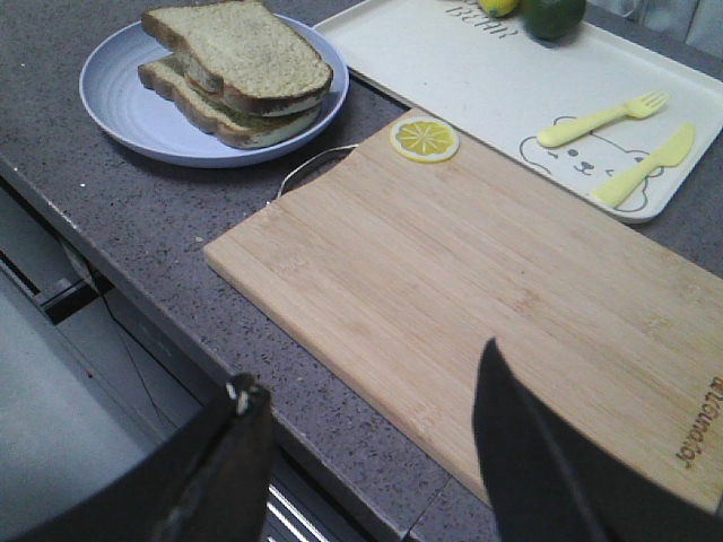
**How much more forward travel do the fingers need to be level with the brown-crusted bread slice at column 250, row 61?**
0.381 meters.

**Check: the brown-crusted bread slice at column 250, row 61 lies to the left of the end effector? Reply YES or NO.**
YES.

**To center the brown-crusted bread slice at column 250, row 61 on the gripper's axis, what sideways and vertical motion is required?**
Left by 0.093 meters, up by 0.061 meters.

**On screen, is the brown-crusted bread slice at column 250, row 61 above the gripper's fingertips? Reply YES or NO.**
YES.

